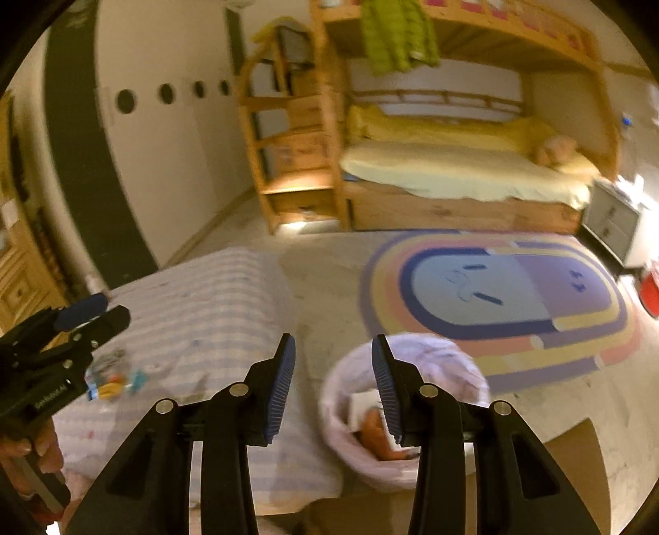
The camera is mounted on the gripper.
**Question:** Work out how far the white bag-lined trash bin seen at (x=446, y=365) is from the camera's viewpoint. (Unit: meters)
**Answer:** 0.422

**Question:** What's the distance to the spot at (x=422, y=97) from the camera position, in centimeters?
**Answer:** 187.5

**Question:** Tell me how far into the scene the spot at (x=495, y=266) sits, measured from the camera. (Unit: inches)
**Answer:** 38.3

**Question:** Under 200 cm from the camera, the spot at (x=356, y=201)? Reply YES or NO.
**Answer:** YES

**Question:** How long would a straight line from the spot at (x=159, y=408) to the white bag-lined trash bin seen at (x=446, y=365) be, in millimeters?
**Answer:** 464

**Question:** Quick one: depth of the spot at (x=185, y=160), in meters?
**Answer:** 1.401

